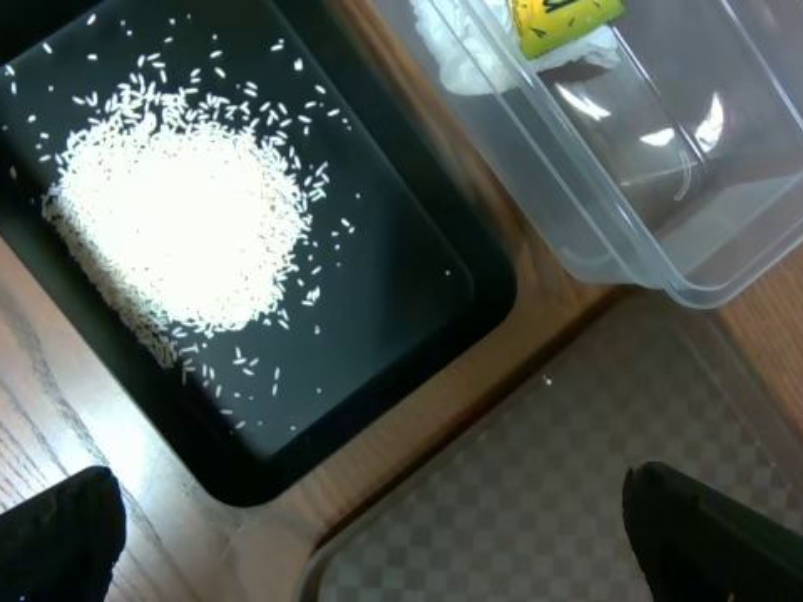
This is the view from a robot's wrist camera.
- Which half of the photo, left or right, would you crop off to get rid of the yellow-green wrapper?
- right
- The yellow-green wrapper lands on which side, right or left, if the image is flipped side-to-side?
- left
